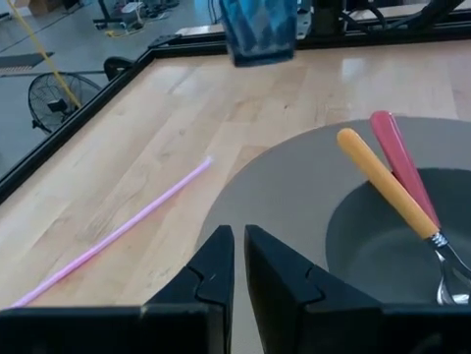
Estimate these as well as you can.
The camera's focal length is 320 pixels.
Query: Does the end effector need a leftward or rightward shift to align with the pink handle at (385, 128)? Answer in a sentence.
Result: The lateral correction needed for the pink handle at (385, 128) is to the right.
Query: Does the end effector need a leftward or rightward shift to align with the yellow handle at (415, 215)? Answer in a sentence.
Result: The lateral correction needed for the yellow handle at (415, 215) is to the right.
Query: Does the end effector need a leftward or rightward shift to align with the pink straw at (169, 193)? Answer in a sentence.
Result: The lateral correction needed for the pink straw at (169, 193) is to the left.
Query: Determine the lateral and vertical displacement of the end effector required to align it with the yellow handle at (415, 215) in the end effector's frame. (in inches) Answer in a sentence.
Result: To center the yellow handle at (415, 215) on the tool axis, the gripper moves 5.4 in right and 1.7 in down.
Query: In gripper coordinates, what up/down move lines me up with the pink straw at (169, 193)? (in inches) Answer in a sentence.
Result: The up/down move of the end effector in its own frame that lines it up with the pink straw at (169, 193) is 3.4 in down.
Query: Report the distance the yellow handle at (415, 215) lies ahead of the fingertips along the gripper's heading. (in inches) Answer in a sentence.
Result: The along-axis distance from the fingertips to the yellow handle at (415, 215) works out to 4.2 in.
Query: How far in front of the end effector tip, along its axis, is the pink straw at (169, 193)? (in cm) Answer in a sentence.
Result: For the fingertips to be even with the pink straw at (169, 193), the arm must advance 25.0 cm.
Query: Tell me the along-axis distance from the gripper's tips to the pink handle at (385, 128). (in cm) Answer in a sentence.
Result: The forward distance from the fingertips along the gripper's axis to the pink handle at (385, 128) is 14.7 cm.
